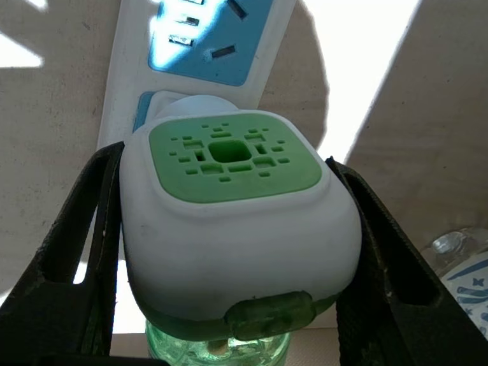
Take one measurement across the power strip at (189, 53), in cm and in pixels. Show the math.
Physical span ≈ 6.5 cm
Endpoints: (114, 40), (271, 68)
Span in pixels = √((271 − 114)² + (68 − 40)²) = 159 px
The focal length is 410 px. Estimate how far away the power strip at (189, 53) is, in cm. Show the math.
Depth = focal length × physical span ÷ span in pixels = 410 × 6.5 ÷ 159 = 16.8 cm
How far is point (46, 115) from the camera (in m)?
0.17
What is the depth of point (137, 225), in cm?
8.5
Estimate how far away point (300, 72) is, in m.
0.18
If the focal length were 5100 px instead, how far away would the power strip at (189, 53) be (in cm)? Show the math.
Depth = focal length × physical span ÷ span in pixels = 5100 × 6.5 ÷ 159 = 208.5 cm
